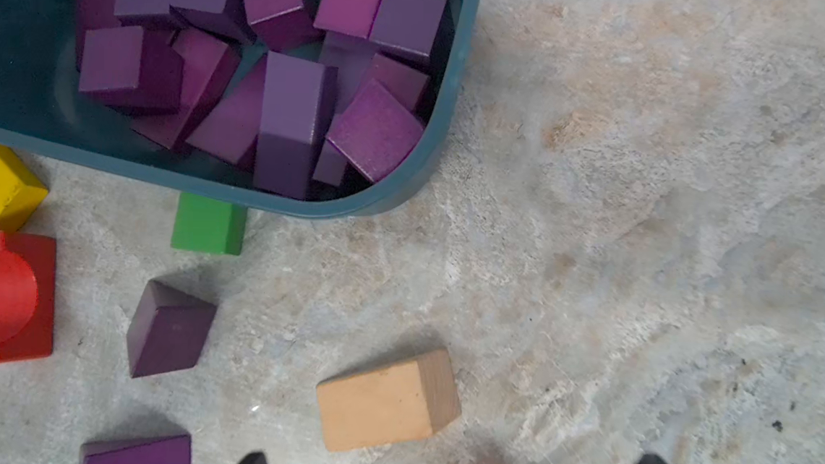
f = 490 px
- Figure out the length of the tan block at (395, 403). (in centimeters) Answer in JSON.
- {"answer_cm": 6.4}
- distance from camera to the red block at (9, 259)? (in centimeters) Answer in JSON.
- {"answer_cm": 24.1}
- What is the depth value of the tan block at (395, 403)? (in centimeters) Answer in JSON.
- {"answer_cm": 21.1}
